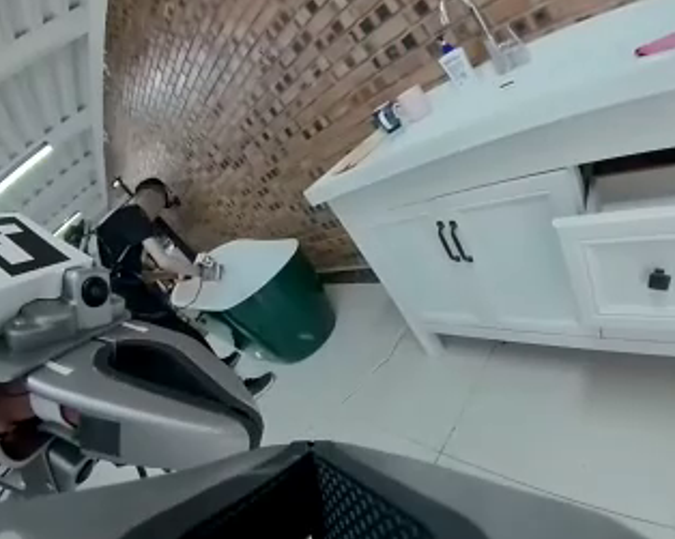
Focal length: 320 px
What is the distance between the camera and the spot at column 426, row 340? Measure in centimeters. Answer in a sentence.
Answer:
From the lens, the spot at column 426, row 340 is about 119 cm away.
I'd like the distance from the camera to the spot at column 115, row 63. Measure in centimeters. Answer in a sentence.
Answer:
The picture puts the spot at column 115, row 63 at a depth of 224 cm.
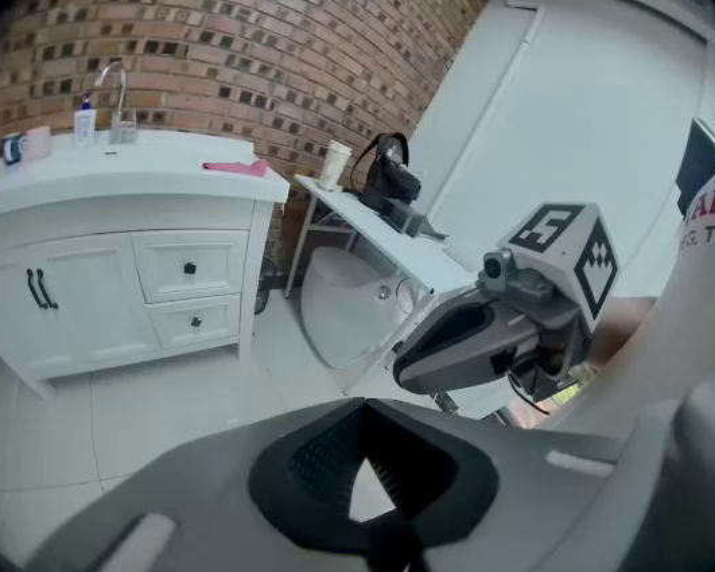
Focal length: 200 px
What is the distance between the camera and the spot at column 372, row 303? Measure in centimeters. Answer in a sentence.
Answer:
From the lens, the spot at column 372, row 303 is about 80 cm away.
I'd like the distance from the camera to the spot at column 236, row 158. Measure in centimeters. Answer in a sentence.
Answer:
The picture puts the spot at column 236, row 158 at a depth of 69 cm.
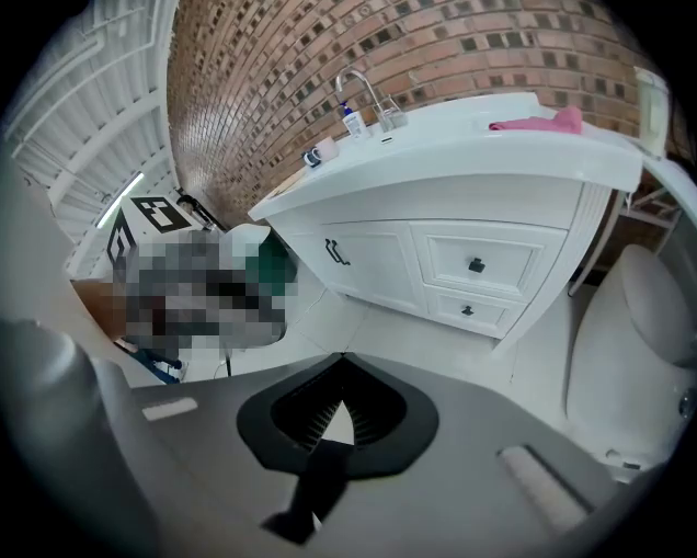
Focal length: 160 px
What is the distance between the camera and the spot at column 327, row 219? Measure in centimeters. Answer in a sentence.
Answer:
From the lens, the spot at column 327, row 219 is about 50 cm away.
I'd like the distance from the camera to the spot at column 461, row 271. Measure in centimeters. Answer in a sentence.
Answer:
The picture puts the spot at column 461, row 271 at a depth of 37 cm.
